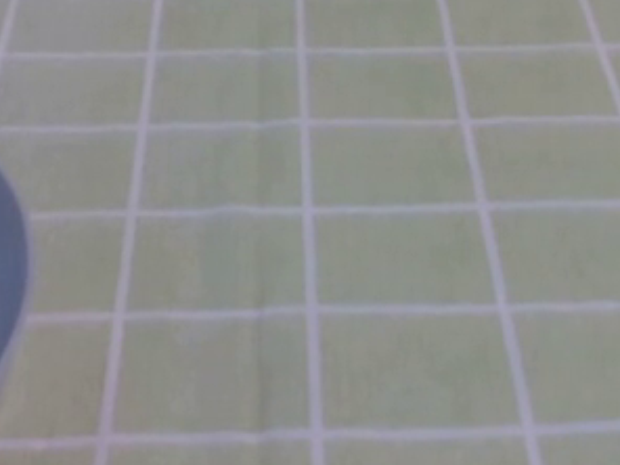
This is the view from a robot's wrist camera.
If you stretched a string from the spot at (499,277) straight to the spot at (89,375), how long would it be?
Around 11.1 cm, point to point.
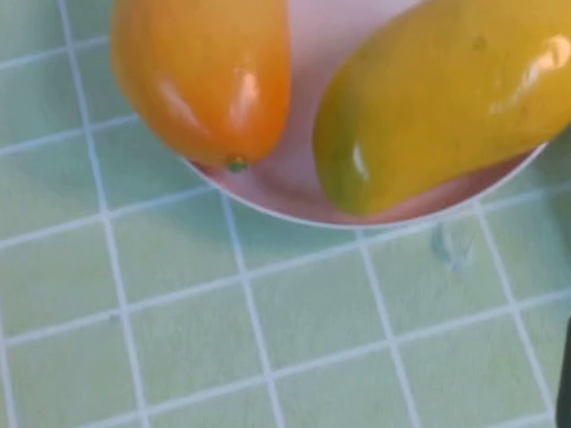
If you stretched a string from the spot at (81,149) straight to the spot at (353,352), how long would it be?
Around 14.0 cm, point to point.
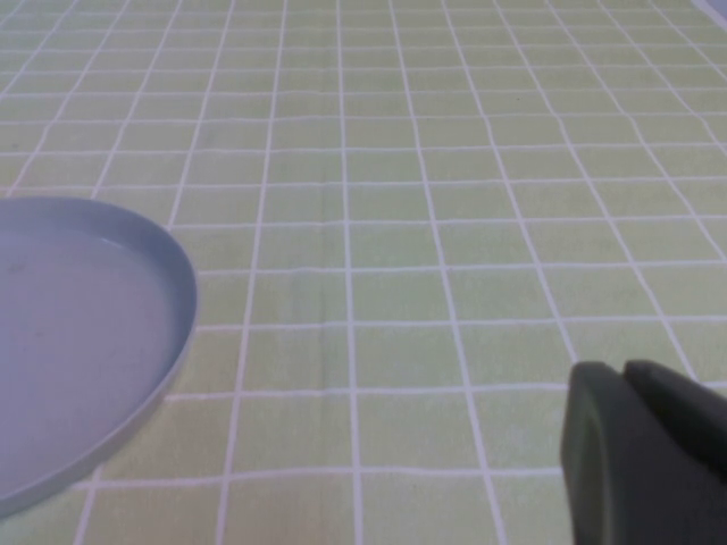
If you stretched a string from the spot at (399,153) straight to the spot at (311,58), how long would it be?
Around 16.3 cm, point to point.
